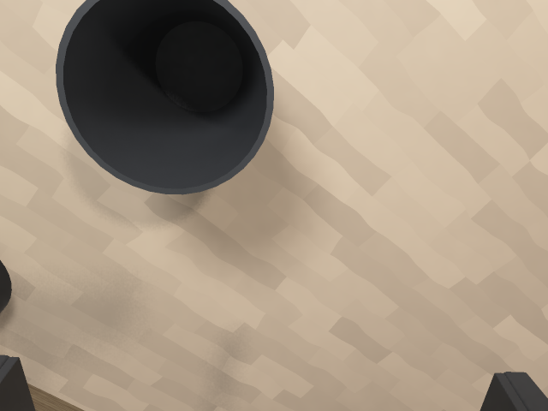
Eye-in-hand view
Please find the distance between the cup and the gripper's fingertips. (Unit: m)
0.232
Exercise: find the lateral displacement from the fingertips to the spot at x=324, y=339. (Unit: m)
0.051 right
How much farther forward along the approach axis is the spot at x=126, y=276 than the fingertips in m?
0.218
Does the spot at x=21, y=168 appear on the left or right relative to the tool tip?
left
would 0.094 m of forward travel leave the gripper short of the spot at x=21, y=168
Yes.
Depth reading at the spot at x=324, y=339 in m?
0.377
